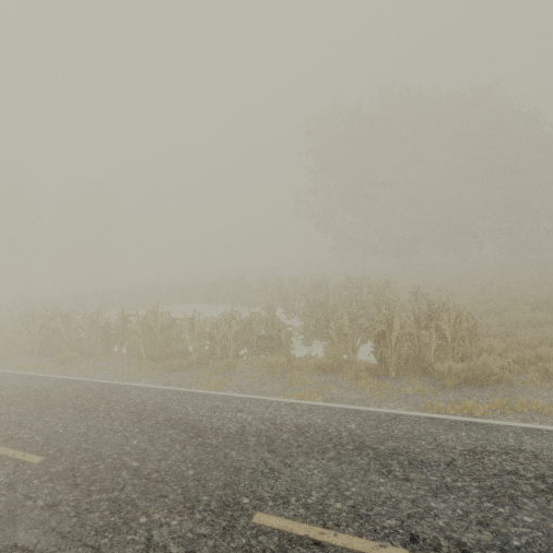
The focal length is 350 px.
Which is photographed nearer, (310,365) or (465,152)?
(310,365)

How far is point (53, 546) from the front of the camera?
3769mm

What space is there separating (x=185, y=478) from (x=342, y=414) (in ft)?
11.0

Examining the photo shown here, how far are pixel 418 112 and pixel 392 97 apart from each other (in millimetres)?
2846

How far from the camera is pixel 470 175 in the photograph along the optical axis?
1364 inches

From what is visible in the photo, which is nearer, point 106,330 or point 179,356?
point 179,356

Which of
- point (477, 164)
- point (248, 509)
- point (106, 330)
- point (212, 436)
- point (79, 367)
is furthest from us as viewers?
point (477, 164)

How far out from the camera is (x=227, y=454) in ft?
18.3

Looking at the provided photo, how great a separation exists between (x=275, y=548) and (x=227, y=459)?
1902mm

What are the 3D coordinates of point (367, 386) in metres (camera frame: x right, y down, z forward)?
(2.25, 2.78, 8.73)

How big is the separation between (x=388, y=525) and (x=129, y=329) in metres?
12.4

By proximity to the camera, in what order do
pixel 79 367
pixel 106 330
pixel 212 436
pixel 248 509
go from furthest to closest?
pixel 106 330 > pixel 79 367 > pixel 212 436 > pixel 248 509

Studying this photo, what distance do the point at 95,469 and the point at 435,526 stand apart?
195 inches

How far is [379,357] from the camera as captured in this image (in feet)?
31.3

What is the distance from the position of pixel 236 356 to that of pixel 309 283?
12.9 m

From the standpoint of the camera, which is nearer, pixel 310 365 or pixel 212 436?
pixel 212 436

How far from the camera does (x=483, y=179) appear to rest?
31954mm

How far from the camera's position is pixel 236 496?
4523 mm

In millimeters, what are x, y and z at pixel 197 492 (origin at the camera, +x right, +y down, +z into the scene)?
(-1124, 3056, 4634)

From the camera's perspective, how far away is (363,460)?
17.3 ft
